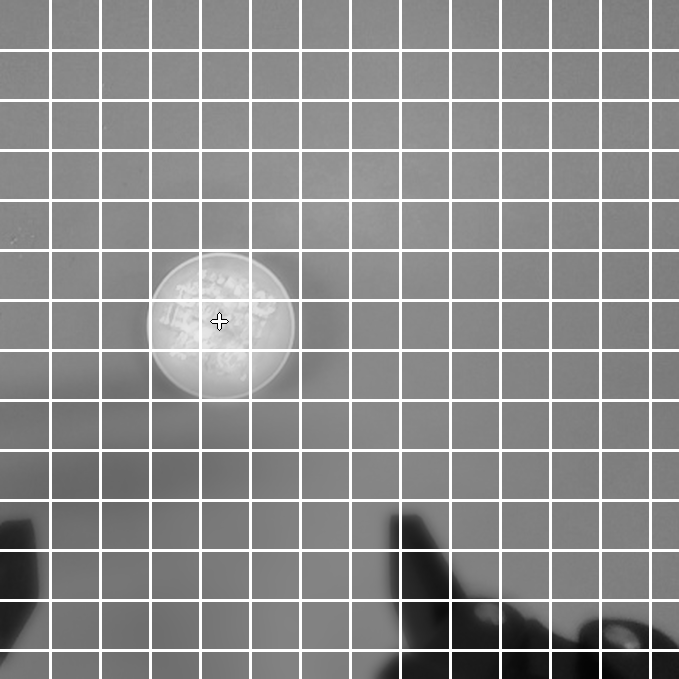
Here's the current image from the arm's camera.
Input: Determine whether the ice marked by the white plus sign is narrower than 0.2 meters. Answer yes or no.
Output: yes
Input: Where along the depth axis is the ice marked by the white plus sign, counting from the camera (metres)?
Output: 0.573 meters
